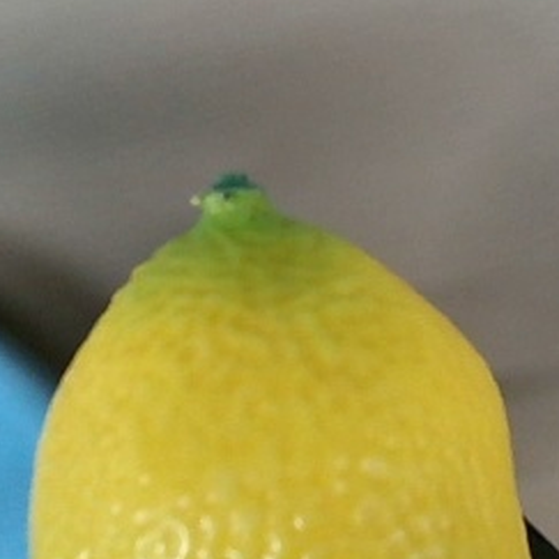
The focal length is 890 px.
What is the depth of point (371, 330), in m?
0.100
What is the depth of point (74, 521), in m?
0.093
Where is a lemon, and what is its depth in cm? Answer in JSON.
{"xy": [277, 523], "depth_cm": 8.5}
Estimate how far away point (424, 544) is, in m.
0.090
